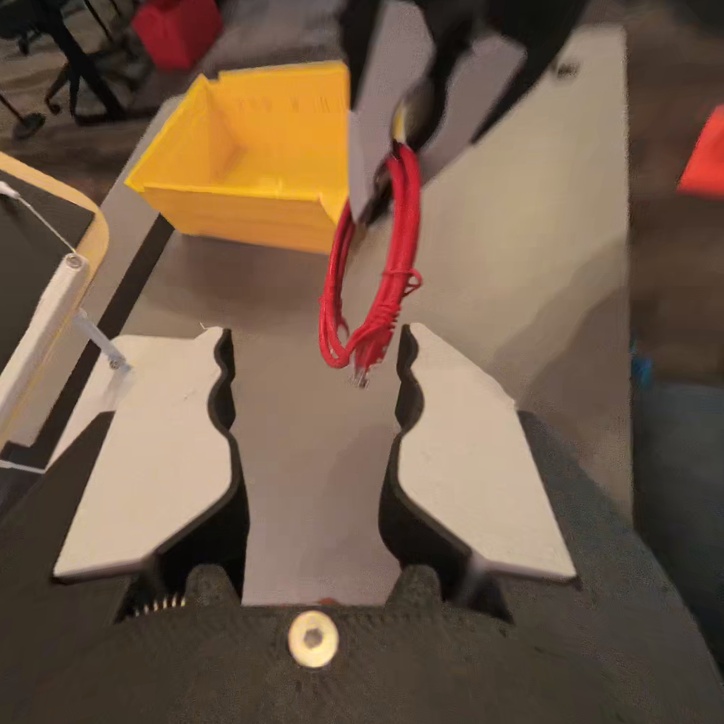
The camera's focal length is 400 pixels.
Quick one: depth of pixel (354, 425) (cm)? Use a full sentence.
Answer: From the lens, pixel (354, 425) is about 39.1 cm away.
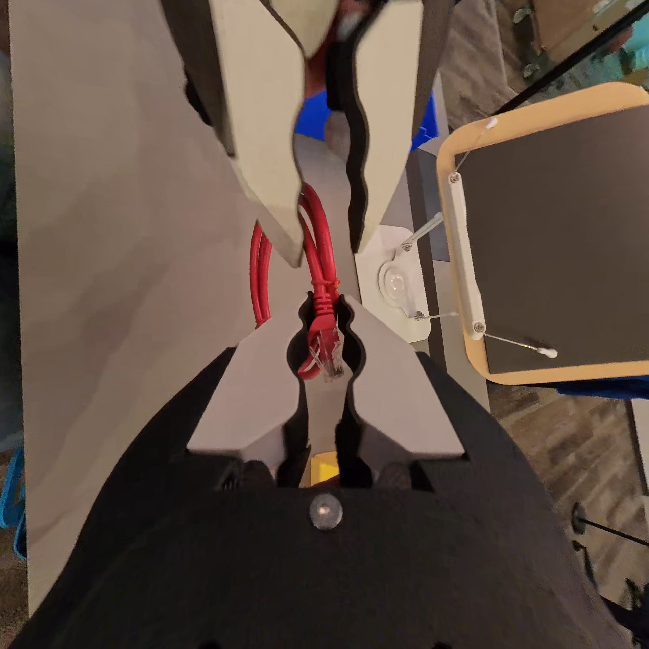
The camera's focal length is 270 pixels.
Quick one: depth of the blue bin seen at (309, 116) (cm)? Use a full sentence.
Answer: From the lens, the blue bin seen at (309, 116) is about 40.5 cm away.
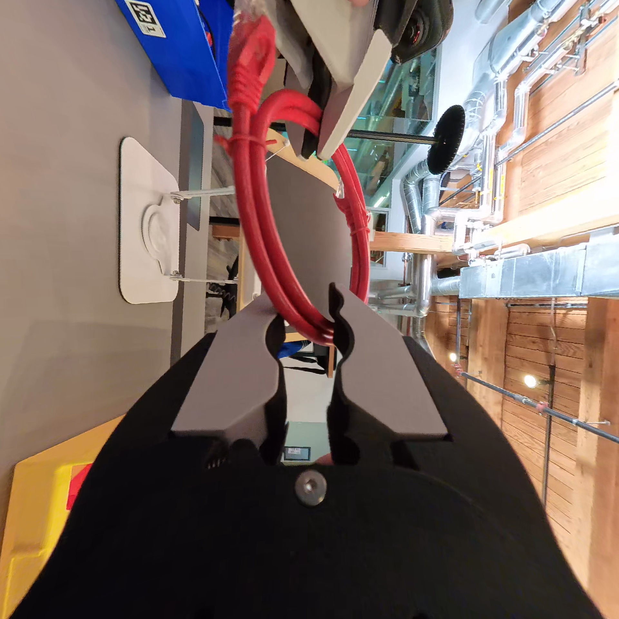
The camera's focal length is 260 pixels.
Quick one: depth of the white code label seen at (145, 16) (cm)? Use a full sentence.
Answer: From the lens, the white code label seen at (145, 16) is about 32.5 cm away.
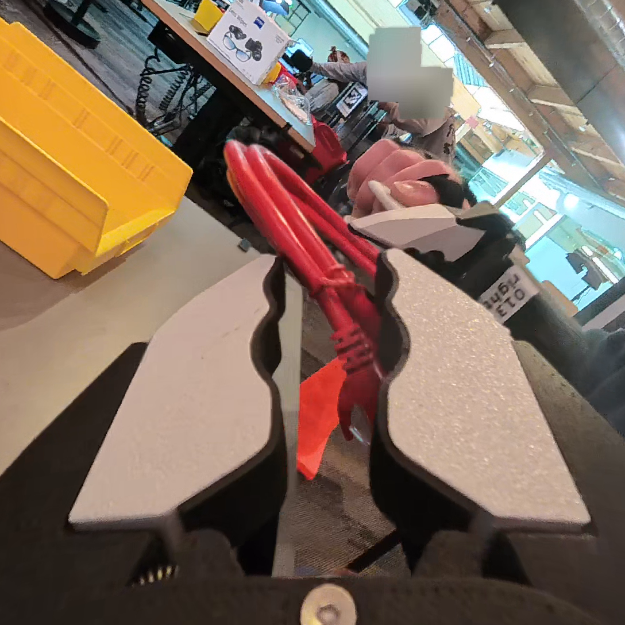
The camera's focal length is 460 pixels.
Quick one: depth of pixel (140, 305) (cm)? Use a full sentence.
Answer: From the lens, pixel (140, 305) is about 49.3 cm away.
